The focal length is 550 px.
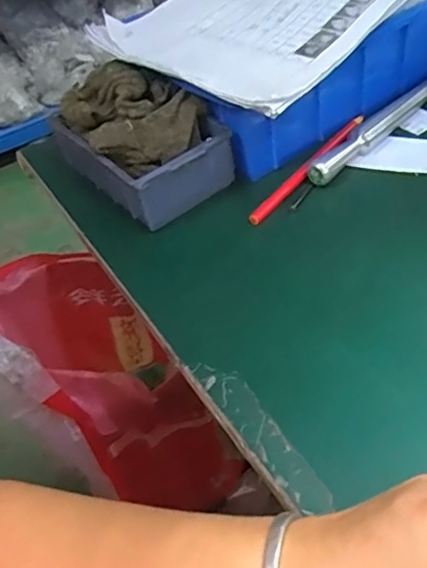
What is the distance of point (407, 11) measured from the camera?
0.466m

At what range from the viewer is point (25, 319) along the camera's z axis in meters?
0.789

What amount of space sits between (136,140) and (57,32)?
5.700 ft

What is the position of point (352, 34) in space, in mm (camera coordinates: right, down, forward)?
(108, -193, 423)

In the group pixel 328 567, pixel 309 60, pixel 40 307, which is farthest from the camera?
pixel 40 307

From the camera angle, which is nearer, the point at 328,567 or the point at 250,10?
the point at 328,567

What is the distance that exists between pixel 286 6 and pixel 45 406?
0.490 meters

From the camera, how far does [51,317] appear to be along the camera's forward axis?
0.808m

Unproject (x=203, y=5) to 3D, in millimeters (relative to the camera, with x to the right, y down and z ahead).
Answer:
(-8, -256, 518)

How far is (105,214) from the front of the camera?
0.508m

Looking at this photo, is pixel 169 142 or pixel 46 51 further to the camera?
pixel 46 51

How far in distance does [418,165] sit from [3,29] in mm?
1964

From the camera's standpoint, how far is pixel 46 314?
2.614 ft

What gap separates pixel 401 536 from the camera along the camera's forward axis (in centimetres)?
20.6

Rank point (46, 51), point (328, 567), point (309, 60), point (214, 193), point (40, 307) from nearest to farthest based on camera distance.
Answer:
point (328, 567) → point (309, 60) → point (214, 193) → point (40, 307) → point (46, 51)

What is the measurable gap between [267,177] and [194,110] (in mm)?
80

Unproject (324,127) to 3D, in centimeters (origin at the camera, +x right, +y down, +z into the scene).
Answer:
(10.0, -14.0, 48.8)

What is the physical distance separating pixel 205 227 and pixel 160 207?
38 millimetres

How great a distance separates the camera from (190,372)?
35.7cm

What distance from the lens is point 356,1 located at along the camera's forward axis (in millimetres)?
446

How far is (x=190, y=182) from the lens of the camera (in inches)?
17.42

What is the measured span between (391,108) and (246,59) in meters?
0.152

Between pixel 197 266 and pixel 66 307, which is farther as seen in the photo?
pixel 66 307
